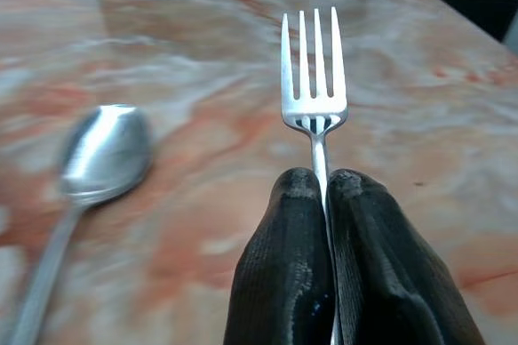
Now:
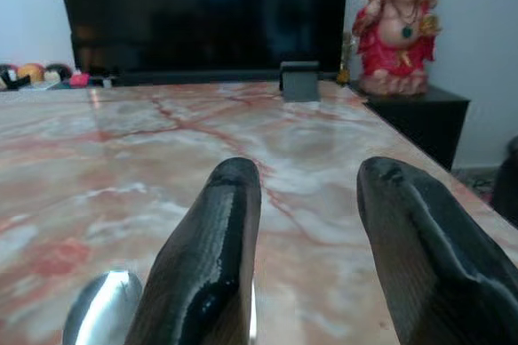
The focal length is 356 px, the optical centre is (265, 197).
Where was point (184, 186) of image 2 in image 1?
[196, 42]
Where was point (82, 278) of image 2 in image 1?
[81, 118]
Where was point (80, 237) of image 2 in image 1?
[79, 82]
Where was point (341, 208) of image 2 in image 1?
[378, 72]
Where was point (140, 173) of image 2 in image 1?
[147, 27]
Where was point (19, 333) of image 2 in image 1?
[12, 165]
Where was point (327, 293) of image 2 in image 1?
[358, 150]
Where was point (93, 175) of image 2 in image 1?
[94, 26]
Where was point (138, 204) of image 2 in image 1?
[144, 54]
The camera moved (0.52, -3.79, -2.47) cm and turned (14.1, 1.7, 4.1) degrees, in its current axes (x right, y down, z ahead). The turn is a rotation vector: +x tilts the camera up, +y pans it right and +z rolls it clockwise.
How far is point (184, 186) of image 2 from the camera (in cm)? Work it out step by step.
Same point in image 1: (196, 42)
Lens distortion: small
With the camera's turn undone = (196, 42) rotated by (-14.1, -1.7, -4.1) degrees = (183, 142)
Shift in y = 142 - 186 = -44 px
Pixels from centre = 142 - 197 = -55 px
Depth = (focal length × move down - pixels from centre × move ahead) / shift = (356 × (-3.79) - (-55) × (-2.47)) / (-44) = (-1349.24 - 135.85) / (-44) = -1485.09 / (-44) = 33.8 cm
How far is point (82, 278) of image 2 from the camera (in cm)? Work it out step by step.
Same point in image 1: (81, 118)
Lens distortion: small
With the camera's turn undone = (81, 118) rotated by (-14.1, -1.7, -4.1) degrees = (69, 220)
Shift in y = 220 - 278 = -58 px
Pixels from centre = 220 - 197 = 23 px
Depth = (focal length × move down - pixels from centre × move ahead) / shift = (356 × (-3.79) - 23 × (-2.47)) / (-58) = (-1349.24 - (-56.81)) / (-58) = -1292.43 / (-58) = 22.3 cm
